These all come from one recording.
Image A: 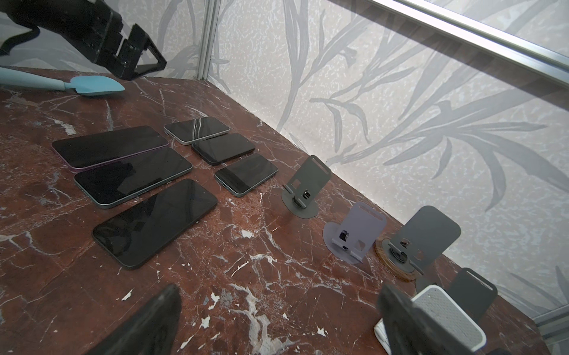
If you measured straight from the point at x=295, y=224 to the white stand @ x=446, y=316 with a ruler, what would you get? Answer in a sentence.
Taking depth into account, the point at x=295, y=224 and the white stand @ x=446, y=316 are 0.23 meters apart.

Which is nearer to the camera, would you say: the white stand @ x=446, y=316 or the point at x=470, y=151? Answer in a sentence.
Comparing the white stand @ x=446, y=316 and the point at x=470, y=151, the smaller distance from the camera belongs to the white stand @ x=446, y=316.

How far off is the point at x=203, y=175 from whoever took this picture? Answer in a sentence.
The point at x=203, y=175 lies at roughly 0.38 meters from the camera.

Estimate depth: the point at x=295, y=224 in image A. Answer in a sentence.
From where the picture was taken, the point at x=295, y=224 in image A is about 0.38 meters away.

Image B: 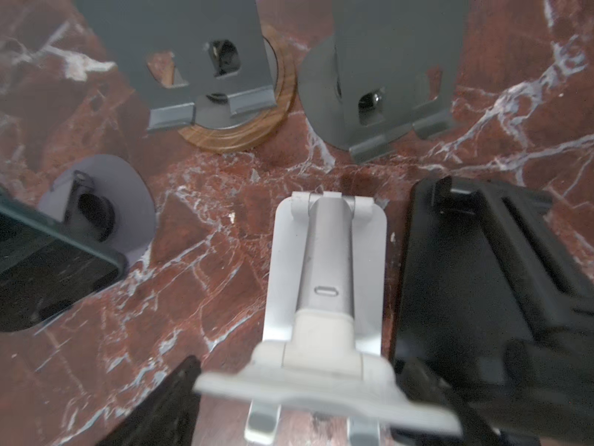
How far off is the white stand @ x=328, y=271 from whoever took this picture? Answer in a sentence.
The camera sees the white stand @ x=328, y=271 at a depth of 0.10 meters.

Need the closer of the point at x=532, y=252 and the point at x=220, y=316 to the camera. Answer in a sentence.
Of the two, the point at x=532, y=252 and the point at x=220, y=316, the one nearest the camera is the point at x=532, y=252.

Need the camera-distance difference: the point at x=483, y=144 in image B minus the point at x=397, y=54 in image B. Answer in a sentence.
Along the optical axis, the point at x=483, y=144 in image B lies beyond the point at x=397, y=54 in image B by 0.05 meters.

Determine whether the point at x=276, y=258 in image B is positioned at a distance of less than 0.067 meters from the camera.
no

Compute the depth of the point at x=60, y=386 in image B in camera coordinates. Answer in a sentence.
The point at x=60, y=386 in image B sits 0.16 meters from the camera.

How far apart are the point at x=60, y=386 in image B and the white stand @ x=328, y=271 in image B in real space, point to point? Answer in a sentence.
The estimated distance from the white stand @ x=328, y=271 in image B to the point at x=60, y=386 in image B is 0.19 meters.

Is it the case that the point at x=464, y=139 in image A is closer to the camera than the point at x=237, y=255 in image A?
no

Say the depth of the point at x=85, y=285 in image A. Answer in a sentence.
The image puts the point at x=85, y=285 in image A at a depth of 0.20 meters.

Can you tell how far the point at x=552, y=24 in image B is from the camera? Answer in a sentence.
The point at x=552, y=24 in image B appears at a camera distance of 0.16 meters.

